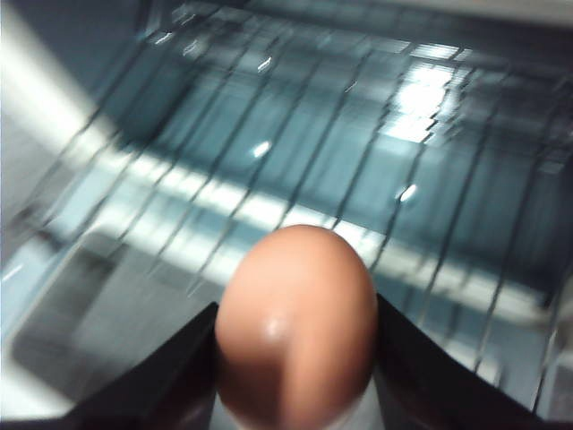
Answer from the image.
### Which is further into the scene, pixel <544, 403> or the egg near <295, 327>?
pixel <544, 403>

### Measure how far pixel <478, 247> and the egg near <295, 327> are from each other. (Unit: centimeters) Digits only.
15.3

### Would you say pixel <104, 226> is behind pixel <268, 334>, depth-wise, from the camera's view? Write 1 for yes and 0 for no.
1

